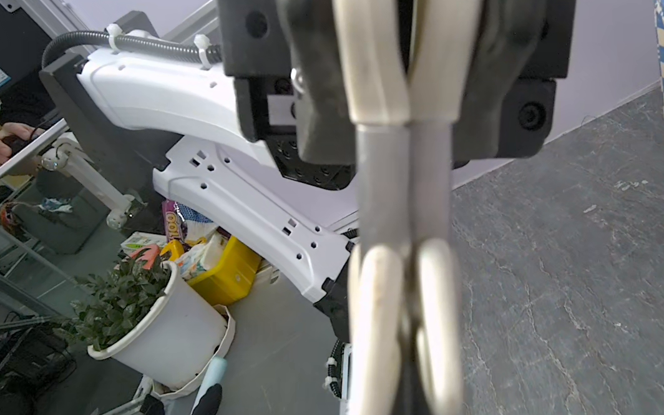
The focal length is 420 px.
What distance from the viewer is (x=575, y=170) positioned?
1.780ft

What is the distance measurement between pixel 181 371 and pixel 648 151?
0.753 meters

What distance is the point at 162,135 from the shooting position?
16.00 inches

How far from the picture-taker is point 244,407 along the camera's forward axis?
24.62 inches

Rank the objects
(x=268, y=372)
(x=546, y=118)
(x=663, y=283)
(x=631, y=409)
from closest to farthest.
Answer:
1. (x=546, y=118)
2. (x=631, y=409)
3. (x=663, y=283)
4. (x=268, y=372)

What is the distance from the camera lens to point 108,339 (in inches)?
26.53

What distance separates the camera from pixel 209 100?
1.028ft

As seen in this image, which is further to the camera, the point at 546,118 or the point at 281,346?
the point at 281,346

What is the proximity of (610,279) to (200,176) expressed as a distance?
429 millimetres

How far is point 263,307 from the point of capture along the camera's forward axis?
77.4 cm

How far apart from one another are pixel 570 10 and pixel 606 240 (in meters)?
0.424

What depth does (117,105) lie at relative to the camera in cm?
36.5

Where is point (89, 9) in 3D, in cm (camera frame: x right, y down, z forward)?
(-33.4, -26.2, 67.7)

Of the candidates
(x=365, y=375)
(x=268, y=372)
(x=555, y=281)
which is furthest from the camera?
(x=268, y=372)

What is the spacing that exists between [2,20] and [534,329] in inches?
32.50

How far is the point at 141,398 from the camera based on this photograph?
76.1 cm

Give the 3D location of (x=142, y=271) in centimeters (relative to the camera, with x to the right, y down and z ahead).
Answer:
(-28.7, 9.6, 71.8)

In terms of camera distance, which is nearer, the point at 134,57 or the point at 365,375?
the point at 365,375

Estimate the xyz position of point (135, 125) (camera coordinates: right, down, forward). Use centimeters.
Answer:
(-15.1, -6.0, 37.0)

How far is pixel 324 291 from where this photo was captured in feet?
1.395

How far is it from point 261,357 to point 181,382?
15.3 centimetres

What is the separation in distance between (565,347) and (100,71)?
468mm

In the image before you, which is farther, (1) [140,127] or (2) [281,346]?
(2) [281,346]
